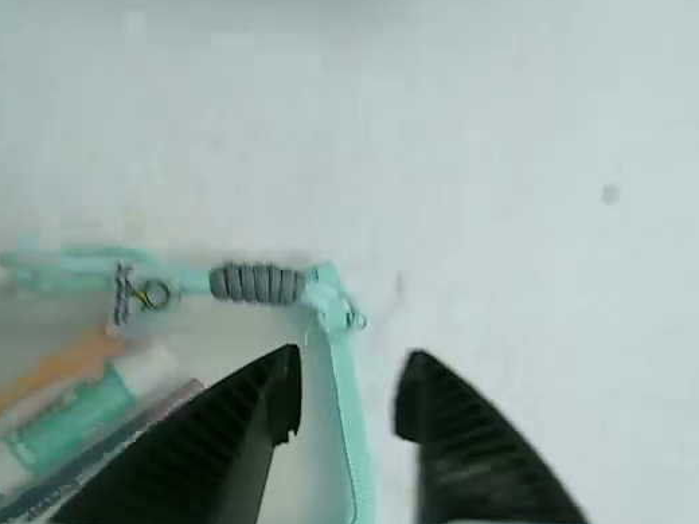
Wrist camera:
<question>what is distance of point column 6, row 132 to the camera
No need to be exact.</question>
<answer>~29 centimeters.</answer>
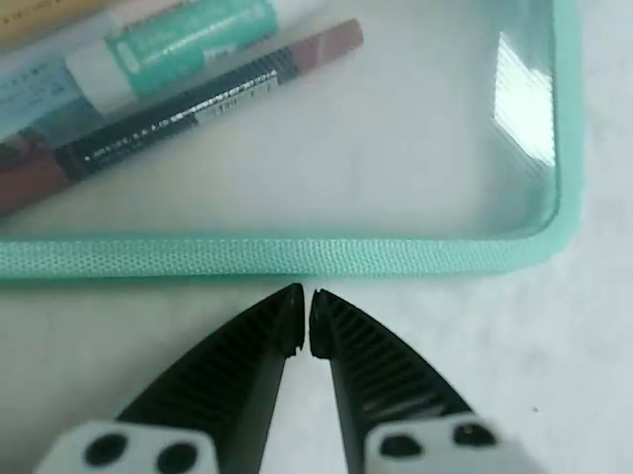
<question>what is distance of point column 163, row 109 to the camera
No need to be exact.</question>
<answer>~15 centimeters.</answer>
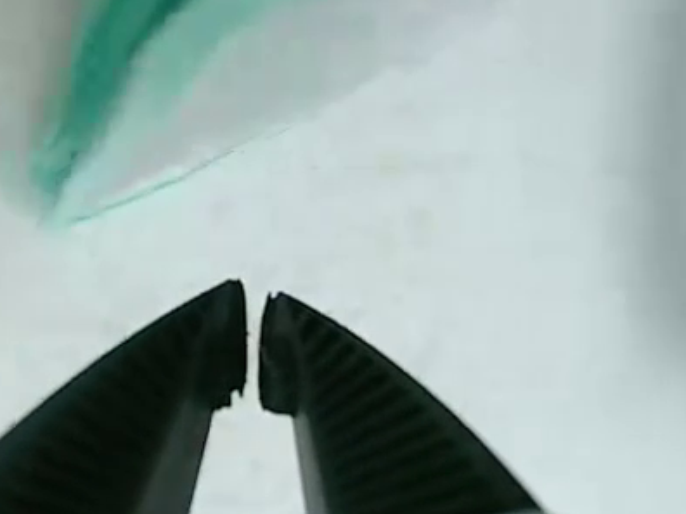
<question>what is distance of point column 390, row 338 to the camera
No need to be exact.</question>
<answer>~36 centimeters.</answer>
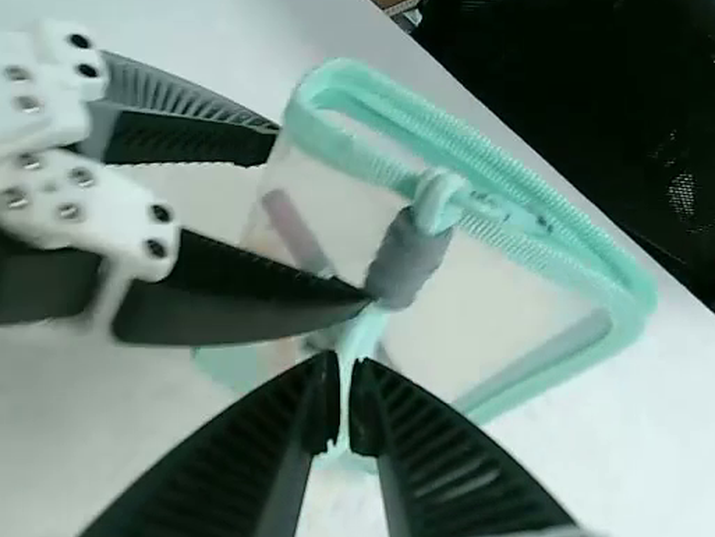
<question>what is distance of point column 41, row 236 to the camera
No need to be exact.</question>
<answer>~13 centimeters.</answer>
